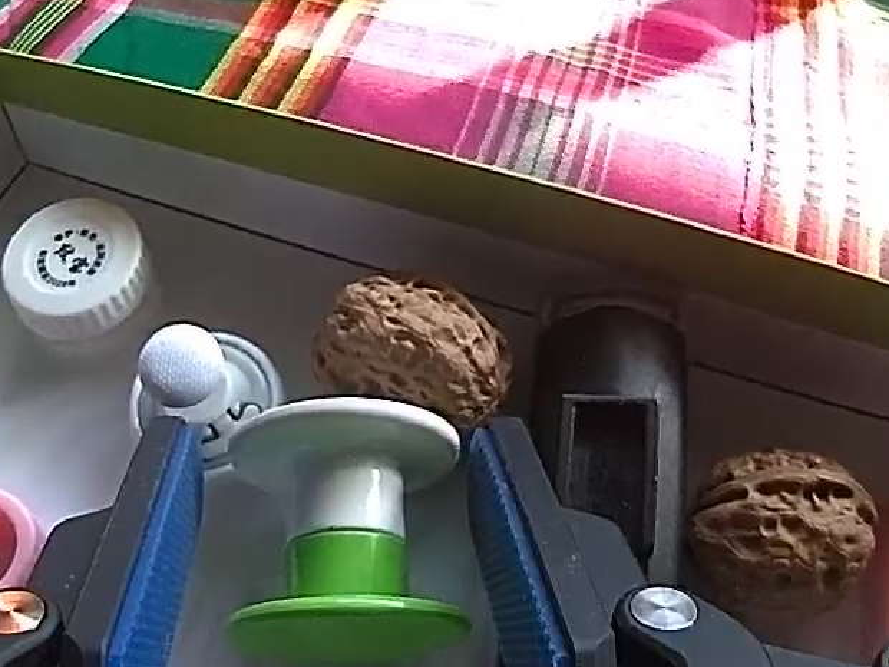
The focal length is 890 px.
**Starting from the centre of the picture, which direction leads toward the white knob near (x=191, y=379), right or left?
A. left
B. right**
A

**If the photo were rotated a quarter turn counterclockwise, would the white knob near (x=191, y=379) end up nearer the bottom or top?
A. top
B. bottom**
B

**With pixel x growing to the right, is the x of the white cap near (x=76, y=264) minus the x of the white-and-green spool near (x=352, y=537) negative or positive?
A. negative
B. positive**
A

**Which edge should a side-to-side scan start from, right or left, if the white cap near (x=76, y=264) is meant to come after the white-and-green spool near (x=352, y=537)?
A. right
B. left**
A

